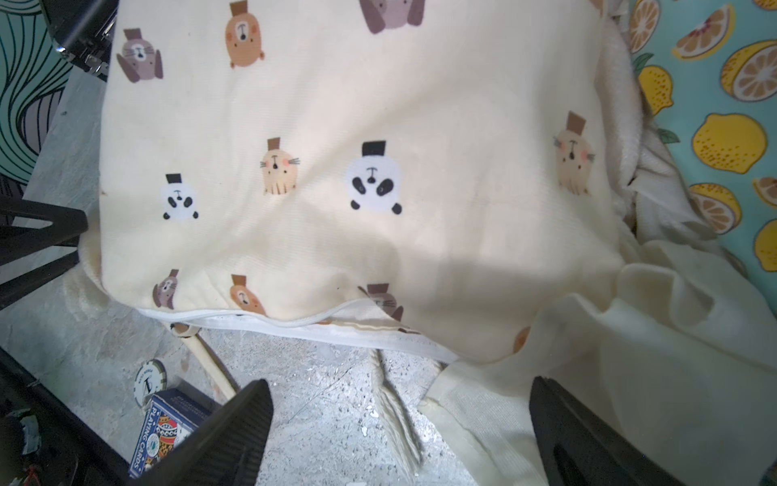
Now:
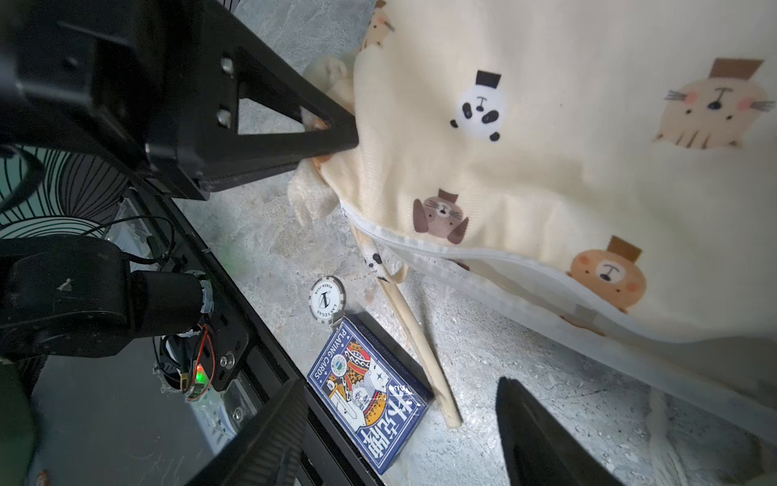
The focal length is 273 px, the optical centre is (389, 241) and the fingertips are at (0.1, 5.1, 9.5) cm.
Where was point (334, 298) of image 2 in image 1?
[155, 380]
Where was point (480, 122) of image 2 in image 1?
[183, 207]
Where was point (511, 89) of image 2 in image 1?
[191, 179]
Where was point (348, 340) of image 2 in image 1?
[158, 416]
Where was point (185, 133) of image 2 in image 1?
out of view
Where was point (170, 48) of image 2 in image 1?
out of view
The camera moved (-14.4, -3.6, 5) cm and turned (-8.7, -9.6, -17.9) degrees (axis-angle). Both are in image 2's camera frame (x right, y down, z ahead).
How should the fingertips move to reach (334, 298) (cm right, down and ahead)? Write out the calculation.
Same point in image 1: (155, 380)
Lens distortion: small
With the camera's turn undone = (155, 380) rotated by (8.7, 9.6, 17.9) degrees = (212, 261)
Shift in x = 212 - 334 = -122 px
Pixels from centre = 212 - 389 = -177 px
Depth = (focal length × move right - pixels from centre × move ahead) / shift = (273 × (-14.4) - (-177) × 5) / (-122) = (-3931.2 - (-885)) / (-122) = -3046.2 / (-122) = 25.0 cm
Right of the camera ≈ -5.0 cm
Down from the camera ≈ 4.8 cm
From the fingertips = (right, down, depth) - fingertips = (-5.0, 4.8, 25.0) - (0.1, 5.1, 9.5) = (-5.1, -0.3, 15.5) cm
Between the fingers? no
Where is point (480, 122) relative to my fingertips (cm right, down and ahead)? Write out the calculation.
Same point in image 1: (183, 207)
Lens distortion: small
With the camera's turn undone = (183, 207) rotated by (8.7, 9.6, 17.9) degrees = (264, 118)
Shift in x = 264 - 480 = -216 px
Pixels from centre = 264 - 389 = -125 px
Depth = (focal length × move right - pixels from centre × move ahead) / shift = (273 × (-14.4) - (-125) × 5) / (-216) = (-3931.2 - (-625)) / (-216) = -3306.2 / (-216) = 15.3 cm
Right of the camera ≈ 5.1 cm
Down from the camera ≈ -6.2 cm
From the fingertips = (right, down, depth) - fingertips = (5.1, -6.2, 15.3) - (0.1, 5.1, 9.5) = (5.0, -11.3, 5.8) cm
Between the fingers? no
